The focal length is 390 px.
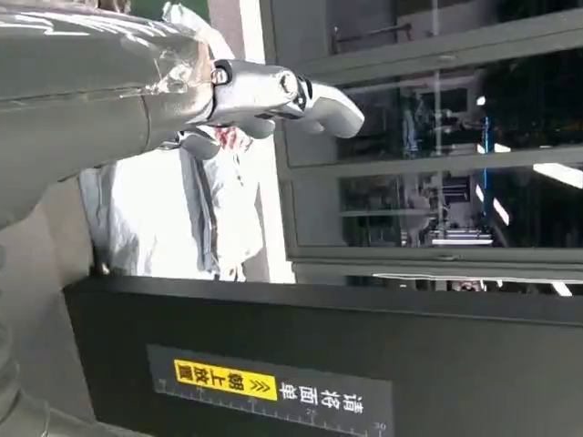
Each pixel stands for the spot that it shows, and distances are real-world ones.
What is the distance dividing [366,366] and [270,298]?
0.257 feet

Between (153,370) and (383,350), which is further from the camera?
(153,370)

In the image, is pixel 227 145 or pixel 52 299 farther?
pixel 227 145

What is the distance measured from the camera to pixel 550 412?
0.723ft

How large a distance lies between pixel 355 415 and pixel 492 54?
1.988m

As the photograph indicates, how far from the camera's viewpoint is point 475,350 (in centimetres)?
22.7

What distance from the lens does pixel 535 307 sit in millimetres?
229

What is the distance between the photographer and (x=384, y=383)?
9.91 inches

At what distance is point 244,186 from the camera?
563 mm

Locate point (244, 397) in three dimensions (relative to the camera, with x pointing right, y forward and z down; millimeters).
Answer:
(-37, 297, 138)

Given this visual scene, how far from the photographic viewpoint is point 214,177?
485 millimetres

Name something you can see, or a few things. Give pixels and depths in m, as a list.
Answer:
- grey parcel (167, 213): 0.436 m

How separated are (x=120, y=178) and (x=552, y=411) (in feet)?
1.271

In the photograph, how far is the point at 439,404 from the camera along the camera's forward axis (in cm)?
24.2

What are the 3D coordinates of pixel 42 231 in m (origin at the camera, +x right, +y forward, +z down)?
(-0.220, 0.329, 0.012)

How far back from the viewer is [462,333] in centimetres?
22.7

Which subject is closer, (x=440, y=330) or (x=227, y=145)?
(x=440, y=330)
